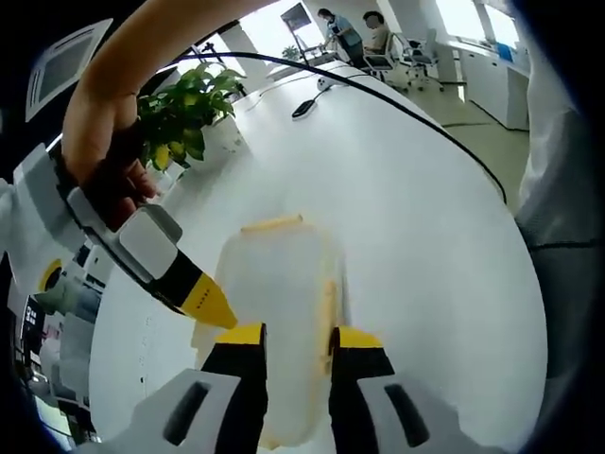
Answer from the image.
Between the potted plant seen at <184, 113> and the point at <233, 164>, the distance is nineteen centimetres.
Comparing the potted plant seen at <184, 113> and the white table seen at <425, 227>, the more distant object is the potted plant.
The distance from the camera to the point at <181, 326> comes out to twenty-four centimetres.
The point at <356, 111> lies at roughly thirty-nine centimetres from the camera.
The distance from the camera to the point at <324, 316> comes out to eighteen centimetres.
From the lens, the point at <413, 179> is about twenty-two centimetres away.
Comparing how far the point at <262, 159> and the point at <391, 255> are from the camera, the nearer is the point at <391, 255>.
